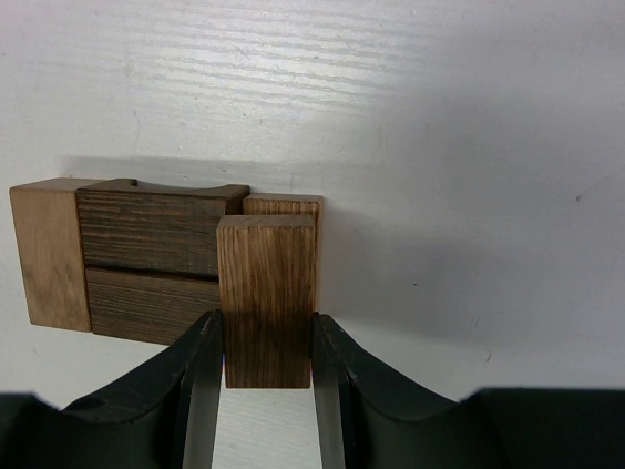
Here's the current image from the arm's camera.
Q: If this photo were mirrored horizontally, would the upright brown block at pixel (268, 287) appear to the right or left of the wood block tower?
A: left
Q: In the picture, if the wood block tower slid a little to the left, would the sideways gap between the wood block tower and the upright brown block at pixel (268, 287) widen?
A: yes
